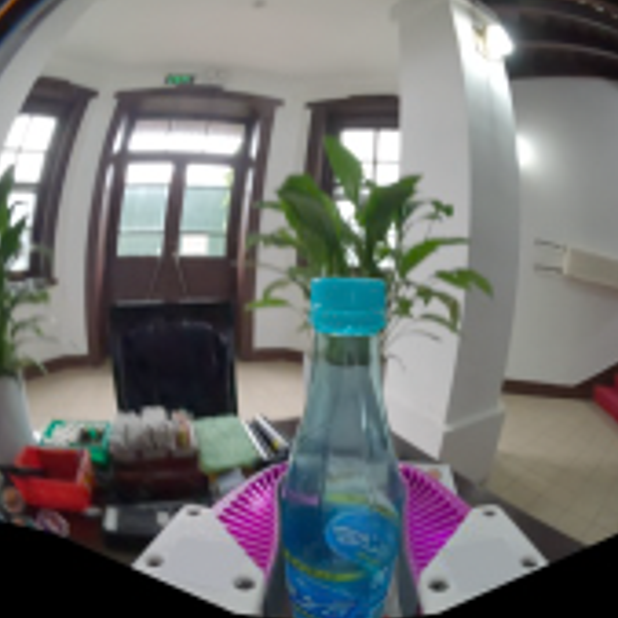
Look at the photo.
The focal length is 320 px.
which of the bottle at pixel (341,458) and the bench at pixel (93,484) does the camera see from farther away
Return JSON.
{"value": "bench"}
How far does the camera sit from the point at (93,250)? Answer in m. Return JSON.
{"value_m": 2.694}
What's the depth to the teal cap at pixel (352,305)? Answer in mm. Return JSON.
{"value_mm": 99}
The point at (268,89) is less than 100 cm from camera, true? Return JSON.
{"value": false}
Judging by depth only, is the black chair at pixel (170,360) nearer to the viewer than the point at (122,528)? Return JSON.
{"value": false}
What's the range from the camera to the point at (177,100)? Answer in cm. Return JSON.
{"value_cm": 263.1}
